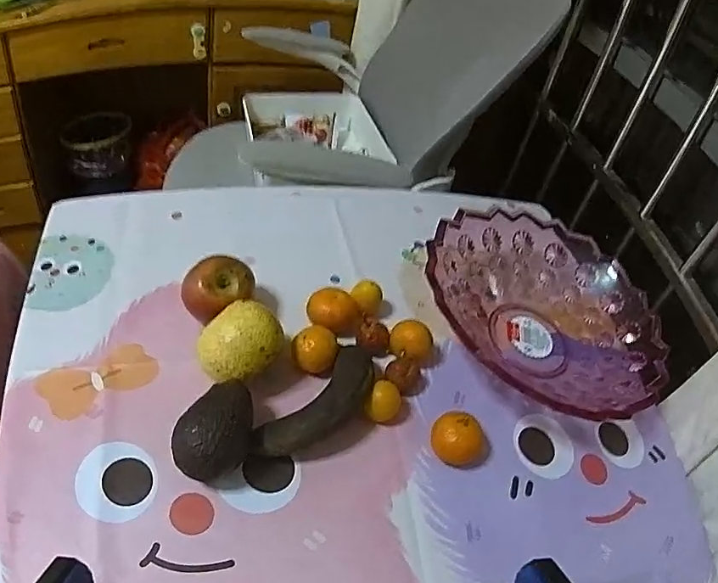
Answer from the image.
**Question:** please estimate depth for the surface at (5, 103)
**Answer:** ~105.2 cm.

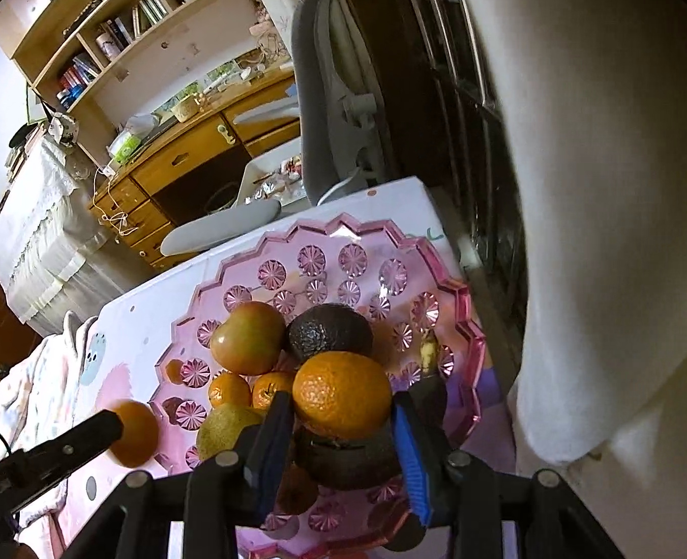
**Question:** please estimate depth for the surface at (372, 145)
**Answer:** ~58.4 cm.

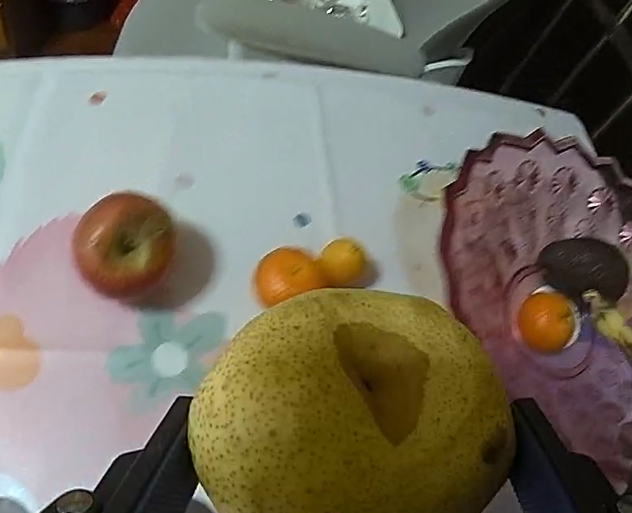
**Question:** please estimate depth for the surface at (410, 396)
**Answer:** ~9.1 cm.

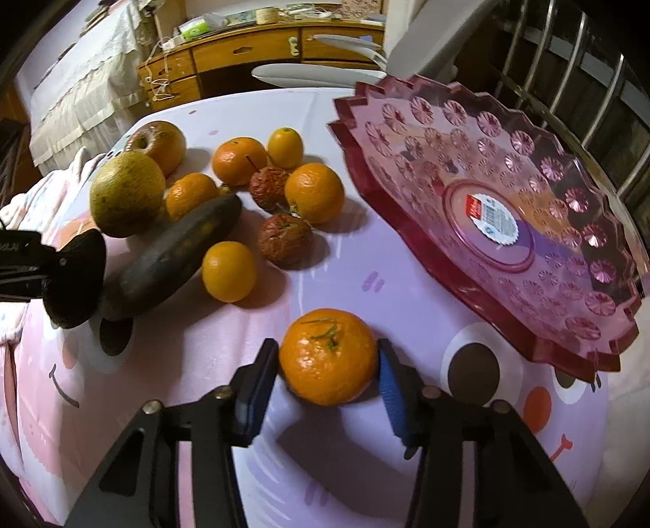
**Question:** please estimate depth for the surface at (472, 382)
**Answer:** ~12.0 cm.

